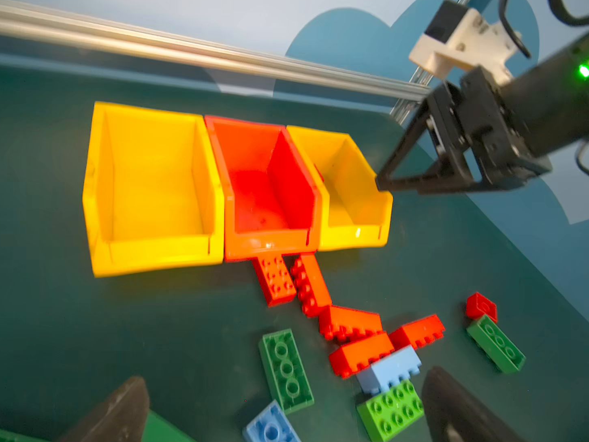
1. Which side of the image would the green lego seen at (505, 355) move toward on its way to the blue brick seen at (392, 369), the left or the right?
left
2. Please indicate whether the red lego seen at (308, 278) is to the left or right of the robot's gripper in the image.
right
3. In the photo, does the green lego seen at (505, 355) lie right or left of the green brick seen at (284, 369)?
right
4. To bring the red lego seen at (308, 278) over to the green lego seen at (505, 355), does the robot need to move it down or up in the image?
down
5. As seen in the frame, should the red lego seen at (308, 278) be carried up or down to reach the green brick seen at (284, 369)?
down
